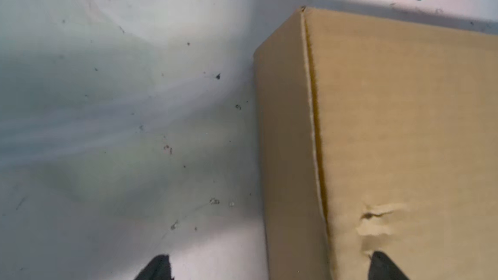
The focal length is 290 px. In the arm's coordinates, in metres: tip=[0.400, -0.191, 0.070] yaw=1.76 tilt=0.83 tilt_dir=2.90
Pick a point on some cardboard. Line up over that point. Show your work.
Cardboard: pixel (443, 152)
Going straight down, the gripper lands at: (216, 238)
Gap right in the image ~ 0.099 m
Gap up in the image ~ 0.038 m
Image right, in the arm's axes = (cos(yaw), sin(yaw)) = (cos(1.76), sin(1.76)) = (-0.188, 0.982)
Image up, in the arm's axes = (-sin(yaw), cos(yaw)) = (-0.982, -0.188)
Move = gap right * image right + gap up * image up = 0.099 * (-0.188, 0.982) + 0.038 * (-0.982, -0.188) = (-0.056, 0.090) m
New position = tip + move = (0.400, -0.191) + (-0.056, 0.090) = (0.344, -0.101) m
Length of the move = sqrt((-0.056)**2 + 0.090**2) = 0.106 m
Lined up before the move (within 0.02 m)? 0.106 >= 0.02, so no
